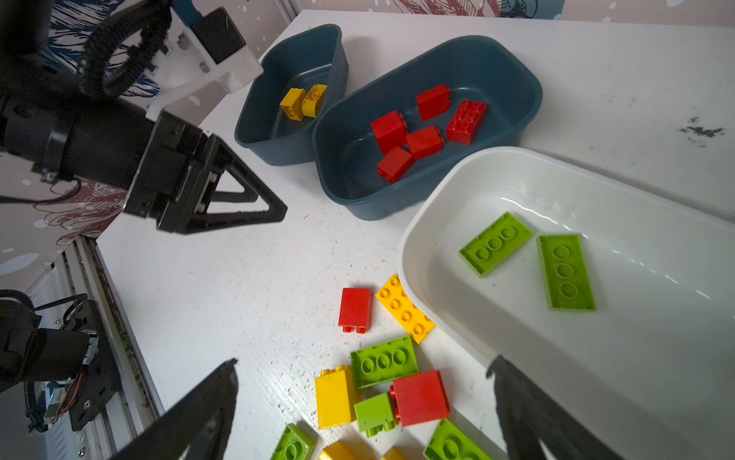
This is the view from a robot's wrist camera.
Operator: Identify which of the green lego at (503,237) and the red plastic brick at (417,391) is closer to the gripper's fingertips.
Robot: The red plastic brick
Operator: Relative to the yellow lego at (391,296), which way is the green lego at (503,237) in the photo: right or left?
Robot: Right
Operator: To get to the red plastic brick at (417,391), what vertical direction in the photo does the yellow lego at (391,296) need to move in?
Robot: Down
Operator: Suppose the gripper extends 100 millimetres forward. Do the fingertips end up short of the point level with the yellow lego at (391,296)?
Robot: Yes
